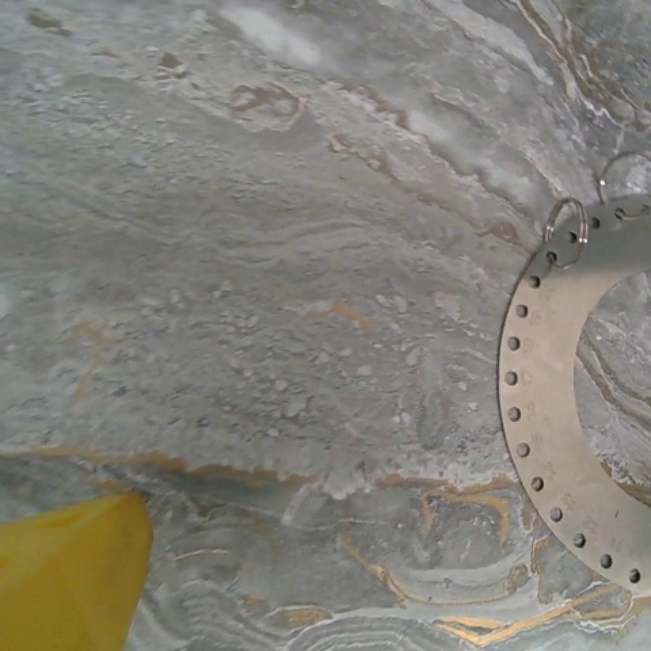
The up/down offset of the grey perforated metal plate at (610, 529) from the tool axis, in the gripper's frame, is 62 mm down.
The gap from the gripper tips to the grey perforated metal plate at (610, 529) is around 109 mm.
